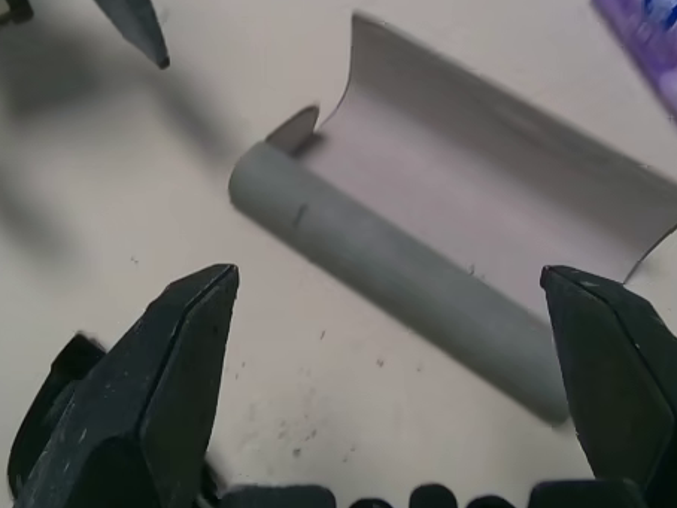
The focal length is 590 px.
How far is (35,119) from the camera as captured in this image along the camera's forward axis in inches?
10.14

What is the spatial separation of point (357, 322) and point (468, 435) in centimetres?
5.6

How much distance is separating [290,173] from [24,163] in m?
0.116

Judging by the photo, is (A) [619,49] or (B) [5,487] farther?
(A) [619,49]

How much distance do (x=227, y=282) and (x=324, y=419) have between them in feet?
0.338

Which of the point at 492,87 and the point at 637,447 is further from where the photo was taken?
the point at 492,87

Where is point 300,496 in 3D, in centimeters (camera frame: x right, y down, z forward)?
(-0.4, 2.5, 6.2)

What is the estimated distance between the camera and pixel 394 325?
225 millimetres

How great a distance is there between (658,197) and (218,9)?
9.17 inches

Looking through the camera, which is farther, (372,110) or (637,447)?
(372,110)

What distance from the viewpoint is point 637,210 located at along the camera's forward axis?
22.8cm

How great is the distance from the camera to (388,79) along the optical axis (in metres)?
0.257

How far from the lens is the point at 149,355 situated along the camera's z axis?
0.293 ft

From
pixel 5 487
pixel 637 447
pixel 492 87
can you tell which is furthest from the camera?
pixel 492 87

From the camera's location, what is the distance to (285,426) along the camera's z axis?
0.201 meters

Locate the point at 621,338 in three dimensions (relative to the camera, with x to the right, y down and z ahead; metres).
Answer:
(0.046, 0.014, 0.096)

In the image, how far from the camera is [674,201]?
0.213m

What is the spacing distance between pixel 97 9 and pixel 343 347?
0.728 ft

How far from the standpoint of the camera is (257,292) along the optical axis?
0.226 m

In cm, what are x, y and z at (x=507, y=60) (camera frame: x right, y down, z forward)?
(9.1, -10.4, 31.4)

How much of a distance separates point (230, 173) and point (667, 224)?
17.5 cm

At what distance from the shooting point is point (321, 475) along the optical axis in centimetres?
19.4

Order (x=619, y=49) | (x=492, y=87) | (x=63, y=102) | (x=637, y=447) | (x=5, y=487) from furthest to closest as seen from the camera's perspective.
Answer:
1. (x=619, y=49)
2. (x=63, y=102)
3. (x=492, y=87)
4. (x=5, y=487)
5. (x=637, y=447)
